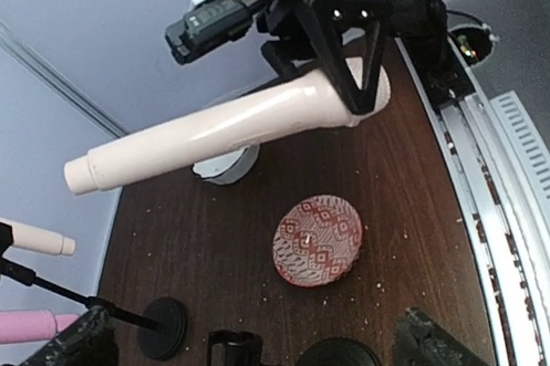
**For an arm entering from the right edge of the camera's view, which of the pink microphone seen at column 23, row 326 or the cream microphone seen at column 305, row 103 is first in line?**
the cream microphone

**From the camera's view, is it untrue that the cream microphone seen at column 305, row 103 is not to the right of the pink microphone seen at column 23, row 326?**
yes

